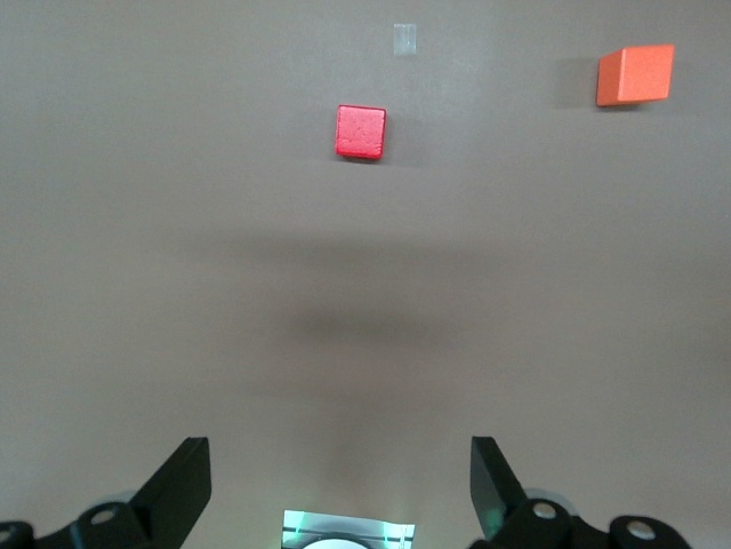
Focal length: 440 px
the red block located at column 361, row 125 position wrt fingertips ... 0.2 centimetres to the right / 19.4 centimetres up / 30.6 centimetres forward
